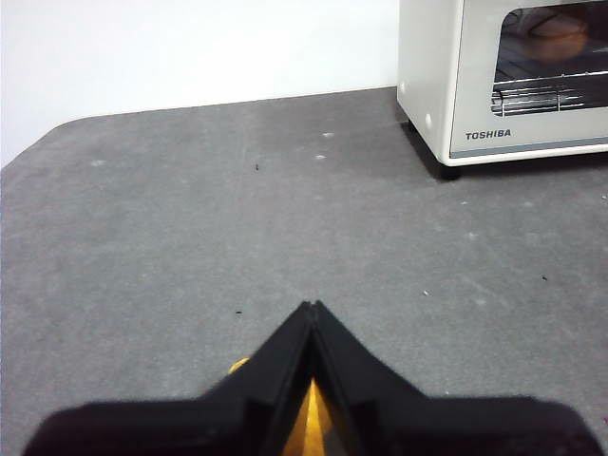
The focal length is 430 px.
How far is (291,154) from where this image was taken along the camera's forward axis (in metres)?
0.535

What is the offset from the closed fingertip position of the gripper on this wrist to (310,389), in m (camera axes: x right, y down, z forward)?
(-0.001, 0.013, -0.008)

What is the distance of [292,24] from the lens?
0.683 m

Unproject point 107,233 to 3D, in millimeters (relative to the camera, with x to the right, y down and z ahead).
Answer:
(-193, 4, 411)

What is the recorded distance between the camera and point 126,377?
26.8 cm

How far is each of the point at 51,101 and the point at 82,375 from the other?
2.000 feet

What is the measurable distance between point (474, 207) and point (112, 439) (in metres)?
0.387

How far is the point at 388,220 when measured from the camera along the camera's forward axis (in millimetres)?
390

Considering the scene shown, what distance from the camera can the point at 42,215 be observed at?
45.5 cm

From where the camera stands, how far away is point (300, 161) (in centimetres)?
51.5

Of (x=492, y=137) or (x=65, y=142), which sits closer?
(x=492, y=137)

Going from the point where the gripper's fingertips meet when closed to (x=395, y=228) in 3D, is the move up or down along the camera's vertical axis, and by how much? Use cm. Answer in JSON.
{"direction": "up", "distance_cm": 3.0}

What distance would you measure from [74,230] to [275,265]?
0.708 feet

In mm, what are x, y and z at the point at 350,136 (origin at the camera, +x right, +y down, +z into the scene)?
(51, -122, 566)

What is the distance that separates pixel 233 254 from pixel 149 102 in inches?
18.98

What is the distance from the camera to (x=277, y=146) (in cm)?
55.9

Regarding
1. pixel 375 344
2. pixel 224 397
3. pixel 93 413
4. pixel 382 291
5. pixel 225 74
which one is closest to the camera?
pixel 93 413

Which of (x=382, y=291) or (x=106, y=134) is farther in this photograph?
(x=106, y=134)

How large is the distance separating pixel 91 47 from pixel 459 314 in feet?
2.239

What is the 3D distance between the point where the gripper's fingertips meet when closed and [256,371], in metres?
0.037

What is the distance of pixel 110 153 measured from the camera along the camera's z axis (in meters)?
0.586

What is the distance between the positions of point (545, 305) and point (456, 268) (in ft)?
0.209

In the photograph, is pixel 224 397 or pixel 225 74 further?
pixel 225 74

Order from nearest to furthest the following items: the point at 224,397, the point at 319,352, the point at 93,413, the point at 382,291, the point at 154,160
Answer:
1. the point at 93,413
2. the point at 224,397
3. the point at 319,352
4. the point at 382,291
5. the point at 154,160

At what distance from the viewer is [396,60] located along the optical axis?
0.725m

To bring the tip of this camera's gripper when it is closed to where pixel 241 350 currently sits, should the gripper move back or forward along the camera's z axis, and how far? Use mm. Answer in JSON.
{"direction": "forward", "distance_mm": 155}

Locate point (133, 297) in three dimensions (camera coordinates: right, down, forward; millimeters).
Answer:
(-135, 53, 330)
